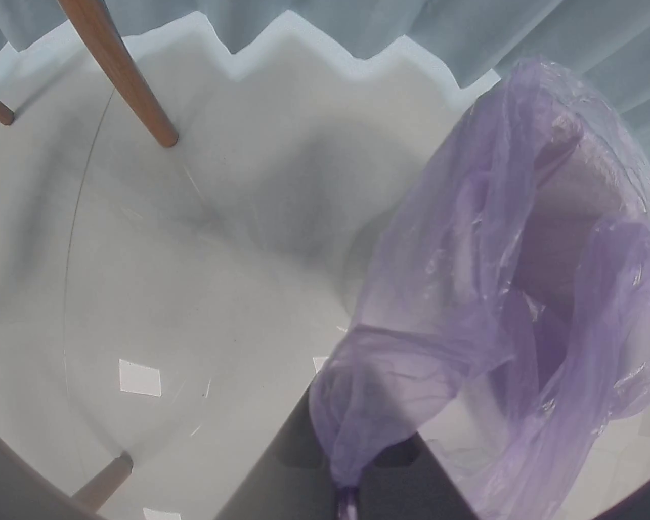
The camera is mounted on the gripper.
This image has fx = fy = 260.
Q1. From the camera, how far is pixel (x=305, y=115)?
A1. 33.8 centimeters.

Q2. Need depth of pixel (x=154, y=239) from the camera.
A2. 29.4 centimeters.

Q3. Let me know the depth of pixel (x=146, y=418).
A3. 27.4 centimeters.

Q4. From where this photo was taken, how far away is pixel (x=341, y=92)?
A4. 35.0 centimeters.

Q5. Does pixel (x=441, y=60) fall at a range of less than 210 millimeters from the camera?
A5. No.

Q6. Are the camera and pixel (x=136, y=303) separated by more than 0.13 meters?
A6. Yes.

